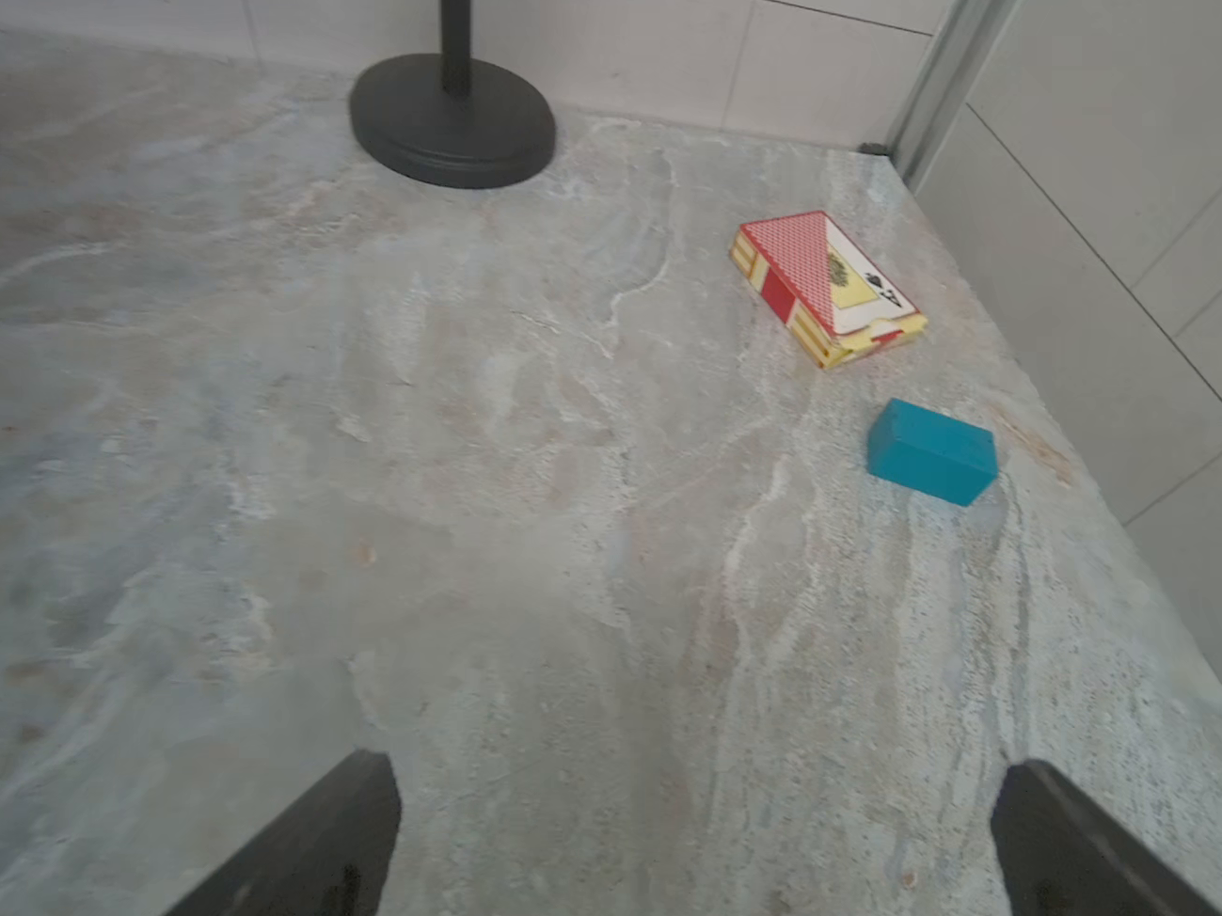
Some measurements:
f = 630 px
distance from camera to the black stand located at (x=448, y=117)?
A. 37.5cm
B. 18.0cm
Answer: A
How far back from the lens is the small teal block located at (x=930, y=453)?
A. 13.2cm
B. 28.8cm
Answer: B
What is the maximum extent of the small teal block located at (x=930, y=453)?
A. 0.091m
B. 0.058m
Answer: B
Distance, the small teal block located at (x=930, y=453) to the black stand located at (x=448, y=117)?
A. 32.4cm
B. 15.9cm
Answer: A
